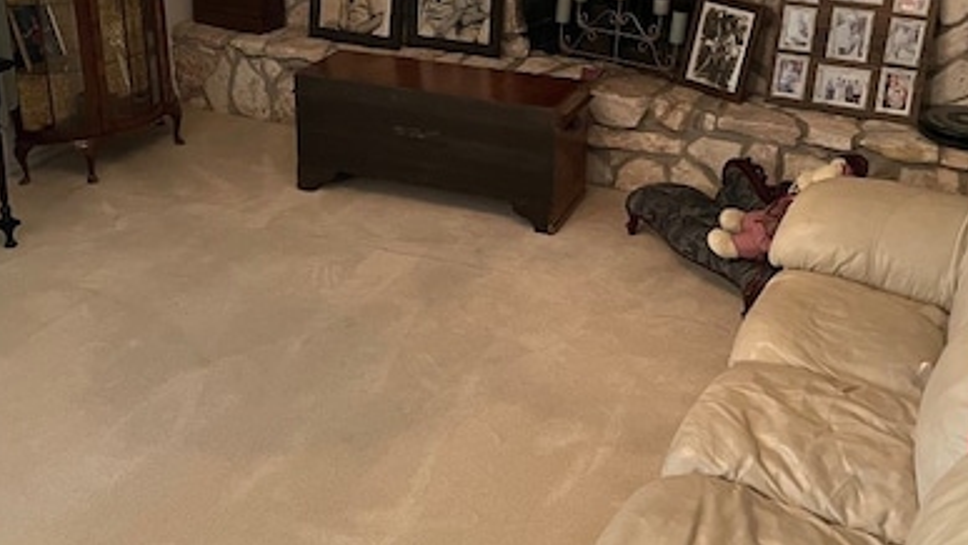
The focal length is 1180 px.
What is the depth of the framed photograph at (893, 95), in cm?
428.9
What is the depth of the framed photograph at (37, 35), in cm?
459.4
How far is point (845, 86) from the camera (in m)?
4.375
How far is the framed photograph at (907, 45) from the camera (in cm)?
425.4
